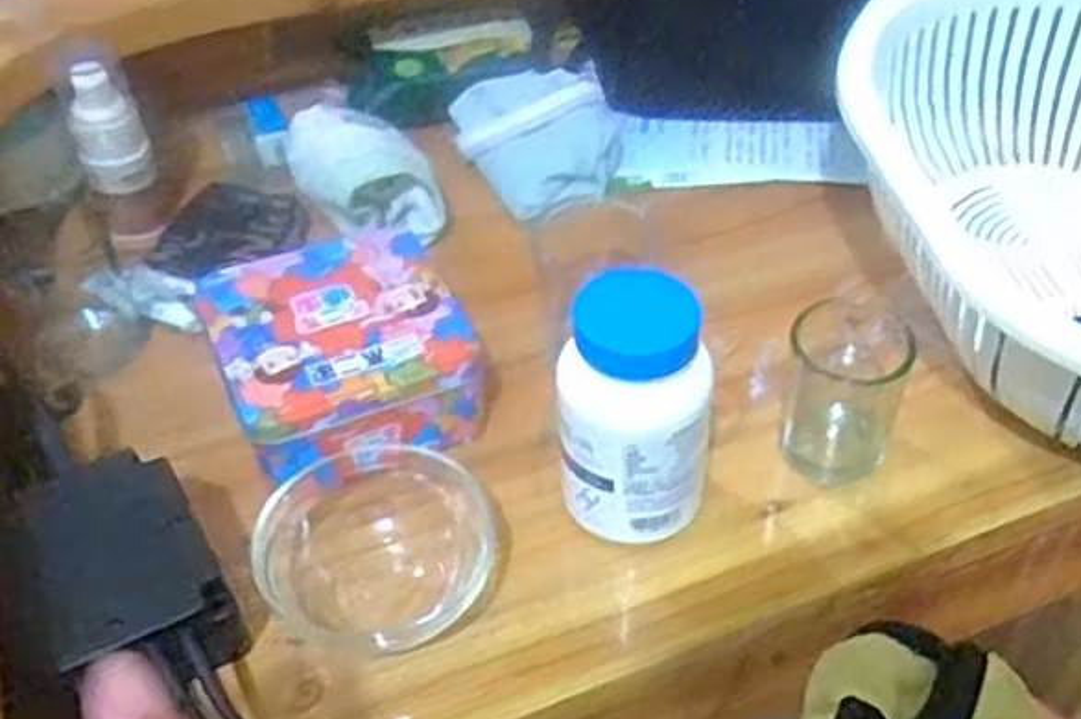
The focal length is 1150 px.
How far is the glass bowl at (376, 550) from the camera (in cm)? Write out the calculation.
Edges: (250, 550), (500, 550)
Real size ≈ 10.1 cm
Size in pixels = 500 − 250 = 250 px
Depth = focal length × real size / size in pixels = 1150 × 10.1 / 250 = 46.5 cm
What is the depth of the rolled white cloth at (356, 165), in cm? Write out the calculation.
Edges: (284, 149), (446, 206)
Real size ≈ 8.8 cm
Size in pixels = √((446 − 284)² + (206 − 149)²) = 172 px
Depth = focal length × real size / size in pixels = 1150 × 8.8 / 172 = 58.8 cm
